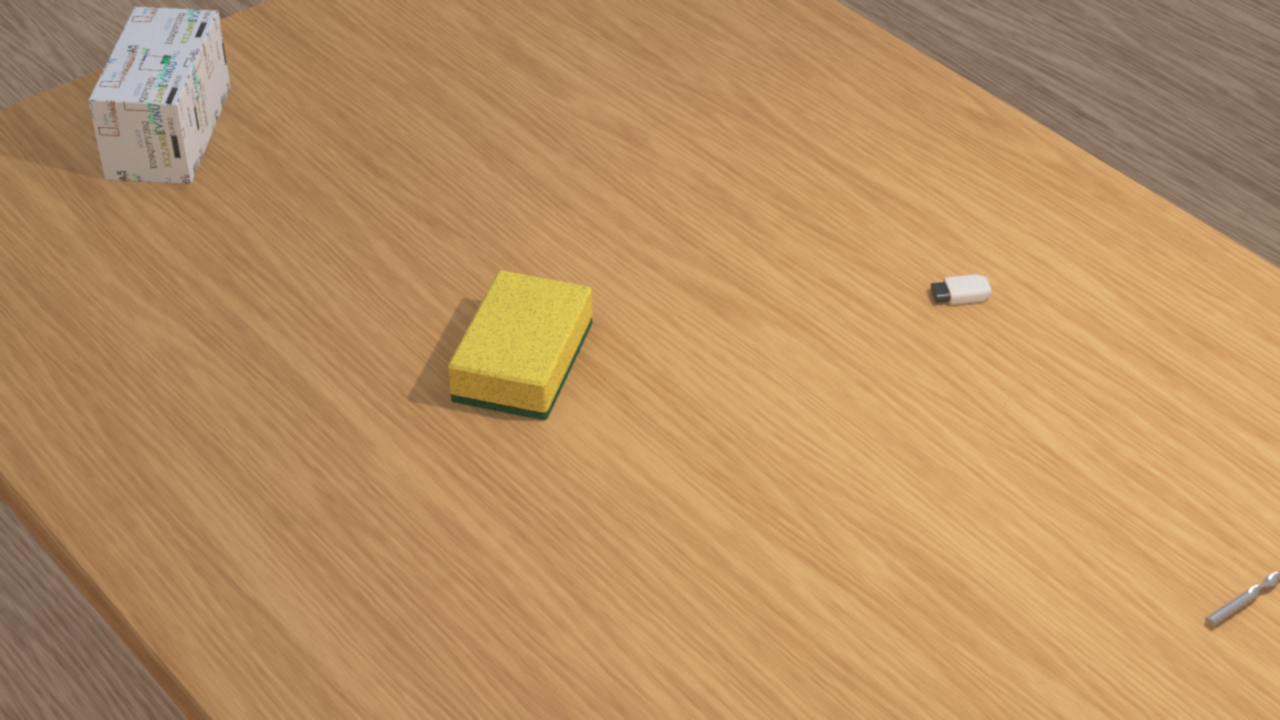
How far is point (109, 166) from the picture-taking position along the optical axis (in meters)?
1.562

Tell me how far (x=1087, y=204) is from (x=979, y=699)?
0.473 metres

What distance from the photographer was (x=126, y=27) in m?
1.592

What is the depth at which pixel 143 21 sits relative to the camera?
62.92 inches

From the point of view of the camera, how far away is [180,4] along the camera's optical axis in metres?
2.990

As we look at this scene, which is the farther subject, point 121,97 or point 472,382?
point 121,97

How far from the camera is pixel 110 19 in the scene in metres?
2.963

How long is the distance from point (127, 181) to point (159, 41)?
4.20 inches

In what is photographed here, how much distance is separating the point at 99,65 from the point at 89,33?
83 mm

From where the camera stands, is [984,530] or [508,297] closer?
[984,530]

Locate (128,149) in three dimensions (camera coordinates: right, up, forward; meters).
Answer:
(-0.370, 0.152, 1.549)

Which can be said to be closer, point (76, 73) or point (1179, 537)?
point (1179, 537)

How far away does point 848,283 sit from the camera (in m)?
1.479

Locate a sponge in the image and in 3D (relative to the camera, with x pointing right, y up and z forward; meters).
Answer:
[521,345], at (-0.077, 0.009, 1.383)

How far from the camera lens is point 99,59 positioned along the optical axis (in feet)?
9.480

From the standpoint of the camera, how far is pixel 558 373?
1.383 meters

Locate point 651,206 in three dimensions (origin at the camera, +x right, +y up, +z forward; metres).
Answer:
(0.008, 0.111, 1.544)

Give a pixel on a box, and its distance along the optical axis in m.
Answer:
[160,95], 1.526 m

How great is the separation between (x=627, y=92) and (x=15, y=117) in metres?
0.467
